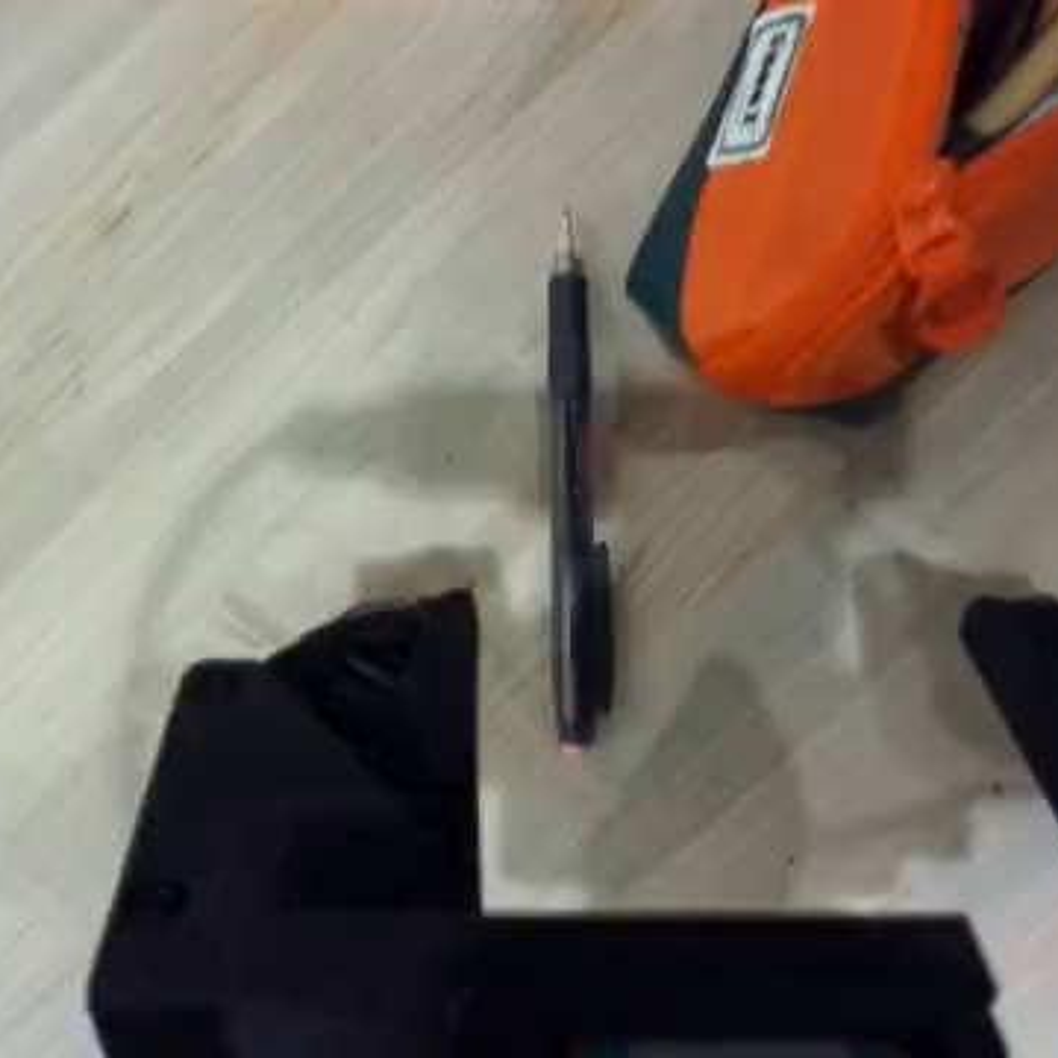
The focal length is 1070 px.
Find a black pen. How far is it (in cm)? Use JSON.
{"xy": [583, 562], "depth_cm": 28.8}
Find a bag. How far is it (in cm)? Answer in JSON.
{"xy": [862, 210], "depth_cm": 20.9}
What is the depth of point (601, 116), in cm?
29.7
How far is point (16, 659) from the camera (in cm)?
30.7
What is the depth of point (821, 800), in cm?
29.0
